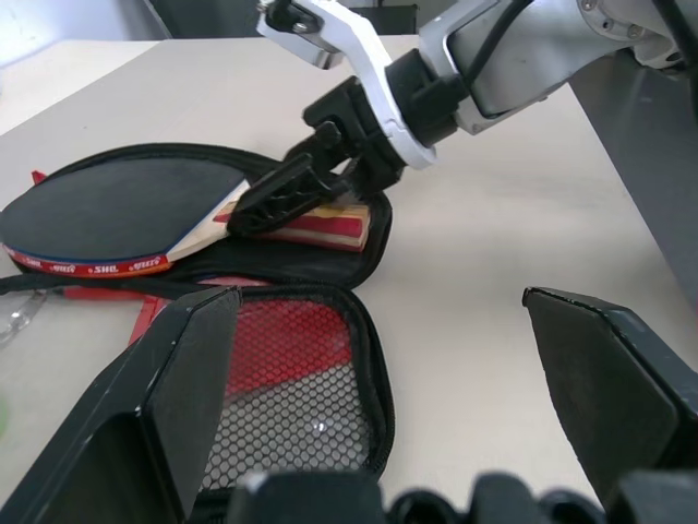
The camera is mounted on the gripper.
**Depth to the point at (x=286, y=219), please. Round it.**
25 cm.

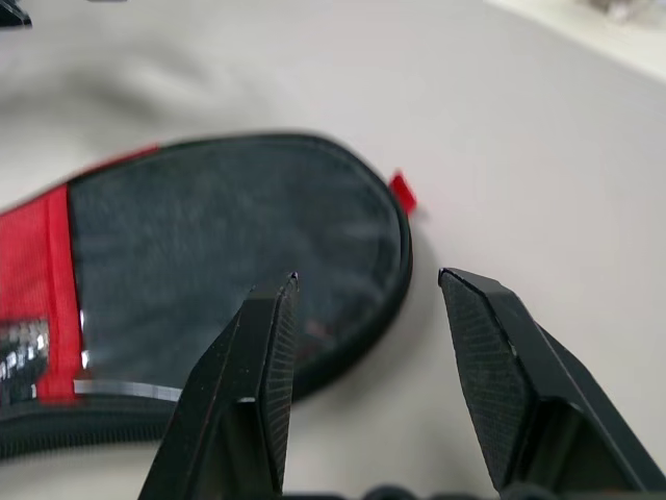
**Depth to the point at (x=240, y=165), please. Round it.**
24 cm.

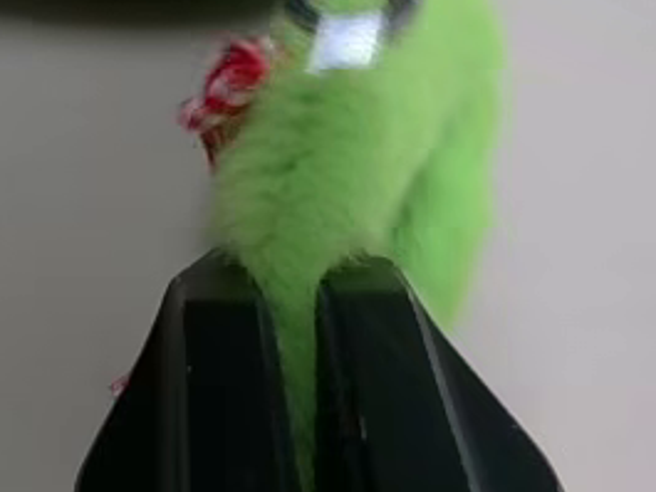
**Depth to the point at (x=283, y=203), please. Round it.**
9 cm.

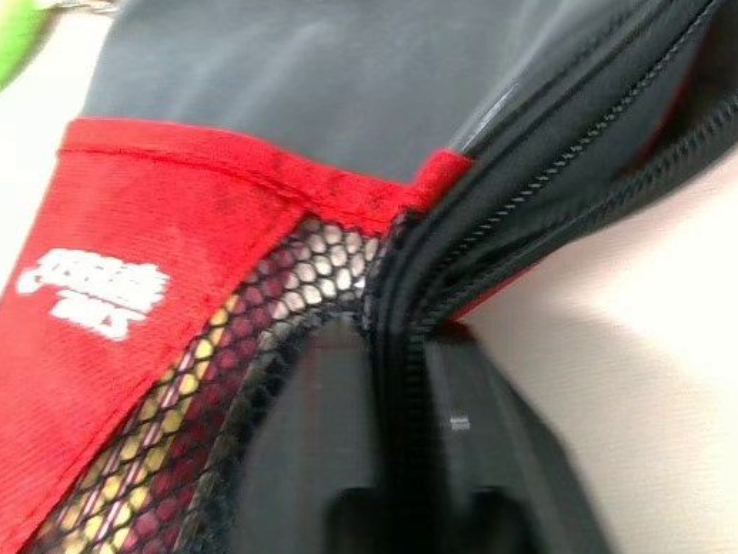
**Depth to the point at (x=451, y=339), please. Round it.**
8 cm.

